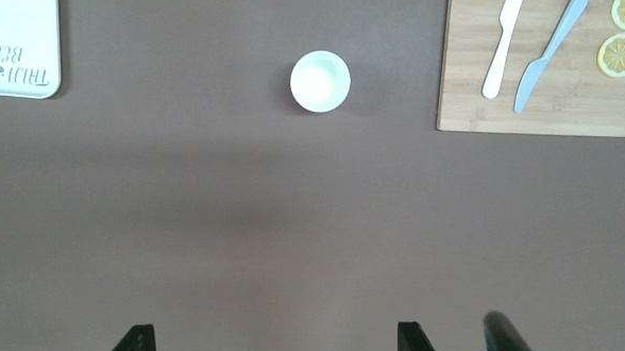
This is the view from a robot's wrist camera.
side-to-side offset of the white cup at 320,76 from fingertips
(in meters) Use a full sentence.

In the left-right direction, the white cup at 320,76 is displaced from the claw by 0.037 m right.

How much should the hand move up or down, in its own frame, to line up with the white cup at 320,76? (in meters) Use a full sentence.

The up/down move of the end effector in its own frame that lines it up with the white cup at 320,76 is 0.150 m up.

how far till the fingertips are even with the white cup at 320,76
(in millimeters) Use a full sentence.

The remaining forward travel before the fingers are even with the white cup at 320,76 is 397 mm.

